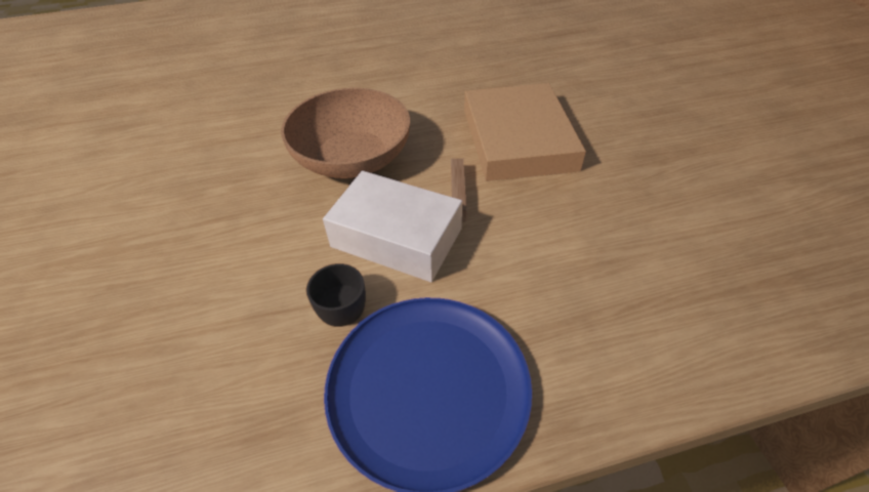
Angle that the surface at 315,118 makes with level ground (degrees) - 56°
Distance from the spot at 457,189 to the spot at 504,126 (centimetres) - 10.7 centimetres
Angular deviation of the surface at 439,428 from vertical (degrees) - 90°
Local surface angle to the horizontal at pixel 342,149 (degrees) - 0°
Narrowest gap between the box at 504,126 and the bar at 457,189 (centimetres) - 2.1 centimetres
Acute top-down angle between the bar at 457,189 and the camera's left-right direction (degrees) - 90°
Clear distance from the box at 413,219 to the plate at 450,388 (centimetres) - 2.5 centimetres
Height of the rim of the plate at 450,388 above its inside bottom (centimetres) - 1.0 centimetres
